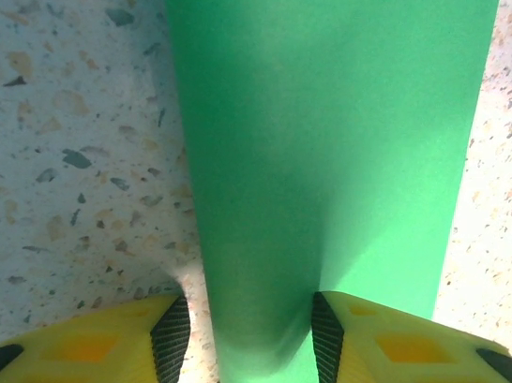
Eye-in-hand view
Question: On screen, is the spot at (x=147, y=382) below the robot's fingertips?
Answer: yes

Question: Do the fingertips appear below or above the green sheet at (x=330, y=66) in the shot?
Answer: below

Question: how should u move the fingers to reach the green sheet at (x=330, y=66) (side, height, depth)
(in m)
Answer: 0.016 m right; 0.059 m up; 0.006 m forward

